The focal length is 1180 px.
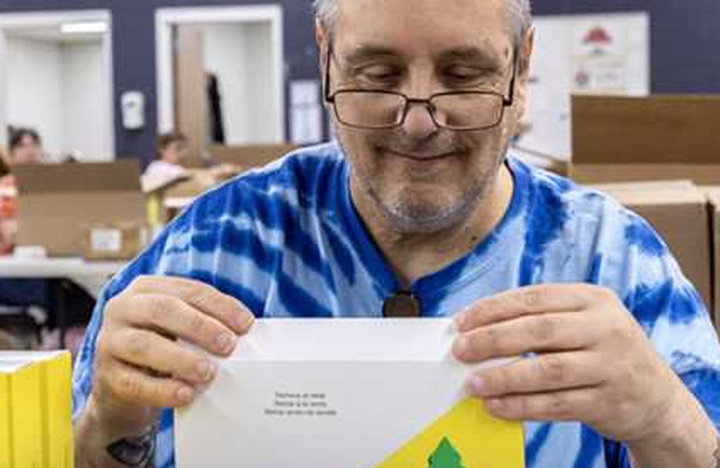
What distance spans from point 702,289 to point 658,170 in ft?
1.91

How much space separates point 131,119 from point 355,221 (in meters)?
8.41

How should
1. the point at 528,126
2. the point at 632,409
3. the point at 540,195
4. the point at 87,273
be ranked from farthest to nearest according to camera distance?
the point at 528,126 → the point at 87,273 → the point at 540,195 → the point at 632,409

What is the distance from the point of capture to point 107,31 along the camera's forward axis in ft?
31.2

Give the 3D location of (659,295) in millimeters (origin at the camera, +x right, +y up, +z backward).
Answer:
(310, -65, -1267)

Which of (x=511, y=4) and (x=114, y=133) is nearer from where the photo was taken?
(x=511, y=4)

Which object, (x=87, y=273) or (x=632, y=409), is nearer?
(x=632, y=409)

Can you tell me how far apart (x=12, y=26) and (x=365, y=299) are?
892 centimetres

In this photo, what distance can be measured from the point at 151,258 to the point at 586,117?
3.96 ft

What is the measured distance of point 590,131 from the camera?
2377mm

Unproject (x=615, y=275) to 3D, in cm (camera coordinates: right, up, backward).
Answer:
(27, -4, -129)

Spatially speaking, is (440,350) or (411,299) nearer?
(440,350)

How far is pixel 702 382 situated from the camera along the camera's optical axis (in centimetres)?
120

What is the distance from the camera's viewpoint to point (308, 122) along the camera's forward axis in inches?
372

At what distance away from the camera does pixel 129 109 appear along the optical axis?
9483mm

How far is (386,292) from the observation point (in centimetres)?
129

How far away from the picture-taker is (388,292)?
129cm

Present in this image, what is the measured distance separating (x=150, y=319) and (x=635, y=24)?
28.8 ft

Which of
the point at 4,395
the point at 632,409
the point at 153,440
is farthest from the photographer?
the point at 153,440

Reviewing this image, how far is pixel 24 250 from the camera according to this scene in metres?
4.83

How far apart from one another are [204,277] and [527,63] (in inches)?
16.8

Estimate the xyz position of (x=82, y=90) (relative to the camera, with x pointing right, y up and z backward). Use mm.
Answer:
(-3650, 1892, -15333)

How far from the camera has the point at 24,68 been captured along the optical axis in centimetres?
1428
